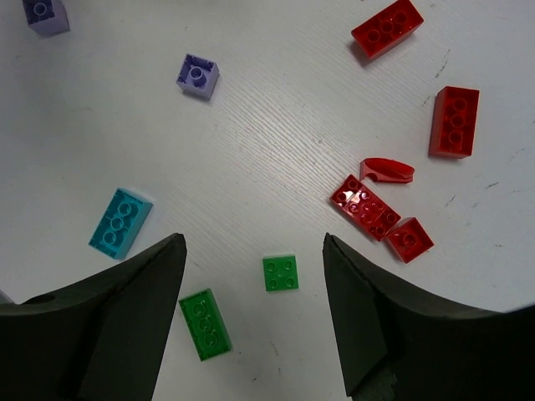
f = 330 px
In the direction the gripper is pointing, would moving 90 mm leave the fingertips short of the small red lego @ <456, 104>? -> Yes
To widen the gripper's gap from the small red lego @ <456, 104>, is a move to the left or to the right needed? -> left
Compared to the small red lego @ <456, 104>, is the small green brick @ <205, 323> more to the left or to the right in this photo? -> left
Relative to the small red lego @ <456, 104>, is the small green brick @ <205, 323> up or down in the image? -> down
